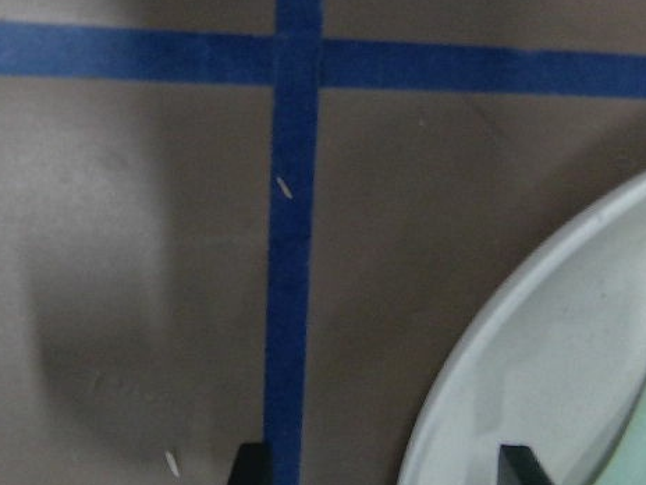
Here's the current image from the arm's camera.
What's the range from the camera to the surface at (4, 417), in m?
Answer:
0.156 metres
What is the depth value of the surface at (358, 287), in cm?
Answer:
16.5 centimetres
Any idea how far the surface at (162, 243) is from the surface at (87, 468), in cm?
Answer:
6.3 centimetres
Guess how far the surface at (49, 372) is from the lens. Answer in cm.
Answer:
15.5 centimetres
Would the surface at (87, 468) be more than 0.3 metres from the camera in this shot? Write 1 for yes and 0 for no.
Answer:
0
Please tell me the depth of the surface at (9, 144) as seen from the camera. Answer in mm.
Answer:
139 millimetres
